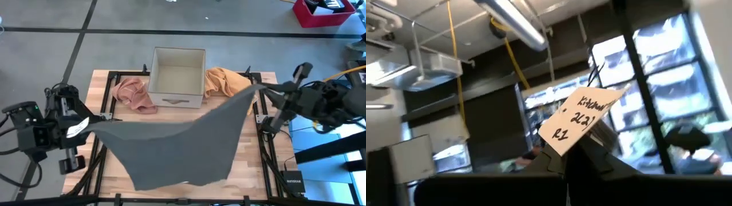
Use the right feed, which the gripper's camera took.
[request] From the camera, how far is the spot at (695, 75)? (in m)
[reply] That's 2.822 metres.
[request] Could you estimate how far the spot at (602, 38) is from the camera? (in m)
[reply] Roughly 3.083 metres.
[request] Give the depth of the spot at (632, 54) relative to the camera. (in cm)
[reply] About 67.5 centimetres.
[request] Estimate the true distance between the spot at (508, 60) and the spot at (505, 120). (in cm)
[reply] roughly 112.7 centimetres
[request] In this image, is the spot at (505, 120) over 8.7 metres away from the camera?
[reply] nope
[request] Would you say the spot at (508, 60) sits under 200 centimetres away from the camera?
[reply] nope
